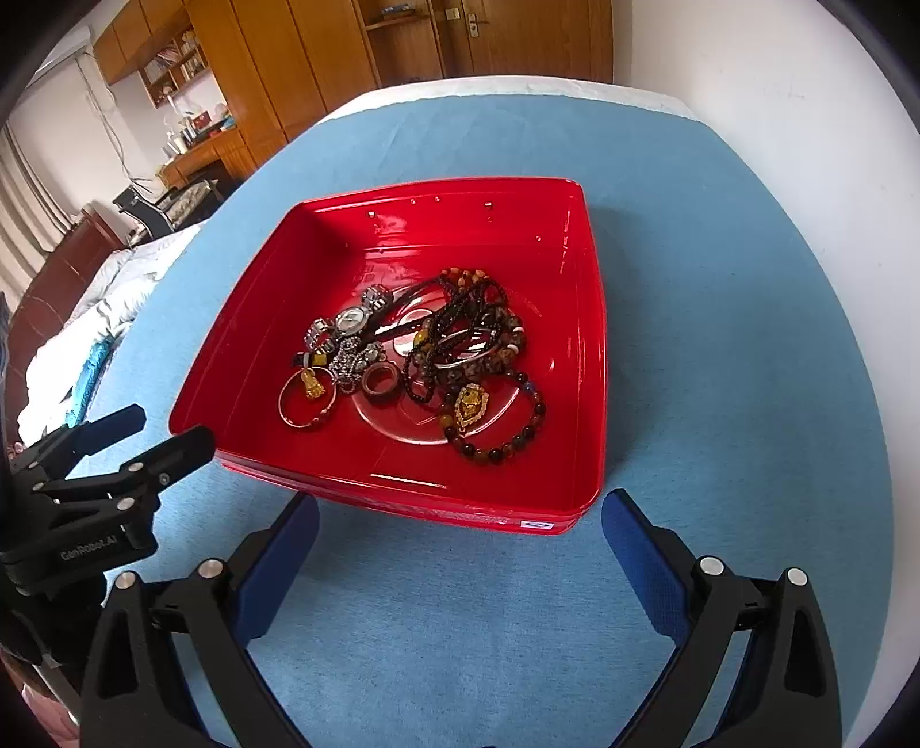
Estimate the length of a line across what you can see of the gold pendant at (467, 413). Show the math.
Actual span ~ 3.0 cm
Edge pixels: (461, 433), (477, 384)
Apparent span = sqrt((477 - 461)**2 + (433 - 384)**2) = 52 px
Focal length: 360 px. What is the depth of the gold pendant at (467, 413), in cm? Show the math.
Distance from the camera = focal length * actual span / apparent span = 360 * 3.0 / 52 = 20.8 cm
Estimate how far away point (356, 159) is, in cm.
45.3
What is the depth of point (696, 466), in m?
0.179
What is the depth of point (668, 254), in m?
0.266
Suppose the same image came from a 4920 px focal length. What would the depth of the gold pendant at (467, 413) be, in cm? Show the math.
Distance from the camera = focal length * actual span / apparent span = 4920 * 3.0 / 52 = 283.8 cm
